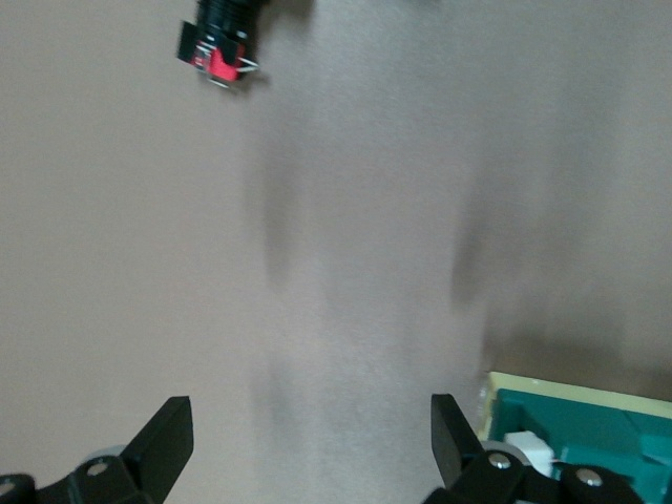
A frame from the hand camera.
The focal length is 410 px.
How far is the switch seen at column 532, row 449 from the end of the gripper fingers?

It measures 3.4 in.

